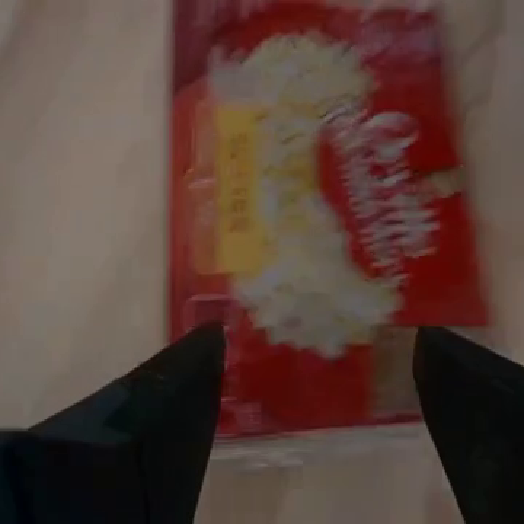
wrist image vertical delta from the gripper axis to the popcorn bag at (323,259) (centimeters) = up 0.7
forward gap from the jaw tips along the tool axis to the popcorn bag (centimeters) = 4.2
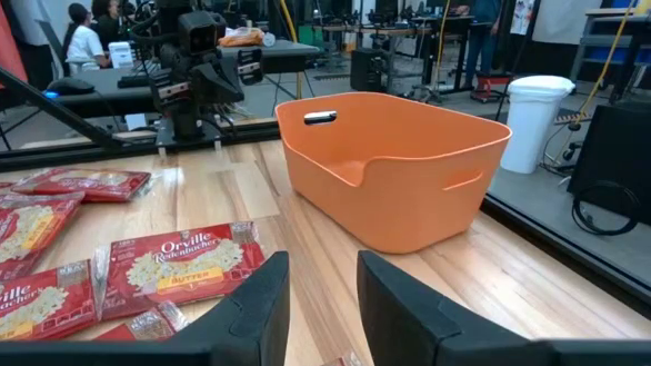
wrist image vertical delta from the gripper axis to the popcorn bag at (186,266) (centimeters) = down 13.4
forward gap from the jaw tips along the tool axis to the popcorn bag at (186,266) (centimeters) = 22.3
